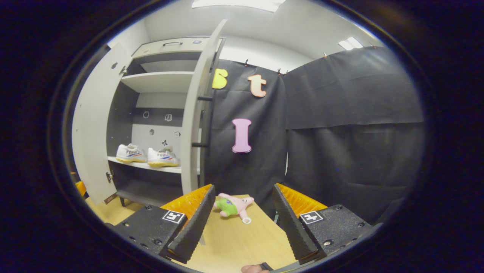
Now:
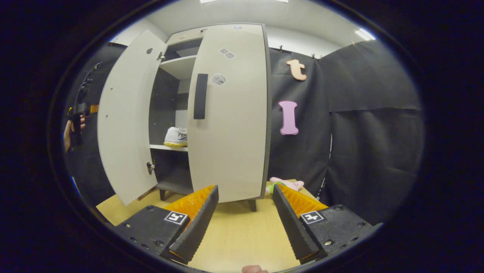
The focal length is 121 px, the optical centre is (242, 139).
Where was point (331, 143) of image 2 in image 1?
[287, 159]
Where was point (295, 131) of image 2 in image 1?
[248, 149]
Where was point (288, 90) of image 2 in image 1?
[244, 107]
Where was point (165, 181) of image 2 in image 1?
[123, 190]
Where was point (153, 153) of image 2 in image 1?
[110, 164]
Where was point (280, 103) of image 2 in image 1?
[233, 121]
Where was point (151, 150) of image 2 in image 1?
[109, 162]
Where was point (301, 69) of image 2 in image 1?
[262, 85]
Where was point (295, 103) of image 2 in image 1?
[249, 121]
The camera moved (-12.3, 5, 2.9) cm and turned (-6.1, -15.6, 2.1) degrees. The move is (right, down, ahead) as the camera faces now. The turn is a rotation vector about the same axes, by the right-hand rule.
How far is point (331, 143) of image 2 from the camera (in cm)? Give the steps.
Same point in image 1: (287, 159)
Lens distortion: too large to triangulate
Depth by eye ≈ 90.1 cm
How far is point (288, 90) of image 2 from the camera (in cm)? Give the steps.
Same point in image 1: (244, 107)
Lens distortion: too large to triangulate
Depth by eye ≈ 88.9 cm
